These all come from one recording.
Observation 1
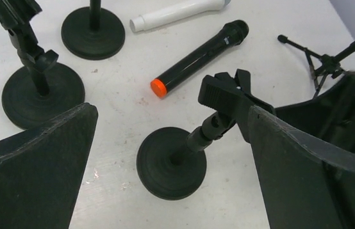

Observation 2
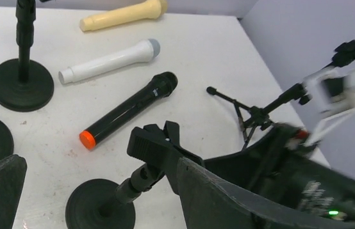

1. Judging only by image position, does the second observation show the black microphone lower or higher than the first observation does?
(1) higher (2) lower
2
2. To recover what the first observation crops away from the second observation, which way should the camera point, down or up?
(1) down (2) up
2
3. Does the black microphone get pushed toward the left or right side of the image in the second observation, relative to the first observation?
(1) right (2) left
2
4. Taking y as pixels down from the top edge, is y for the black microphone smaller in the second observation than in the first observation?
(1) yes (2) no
2
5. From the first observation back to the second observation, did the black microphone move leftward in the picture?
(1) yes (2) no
1
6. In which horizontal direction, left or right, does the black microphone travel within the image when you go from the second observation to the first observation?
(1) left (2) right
2
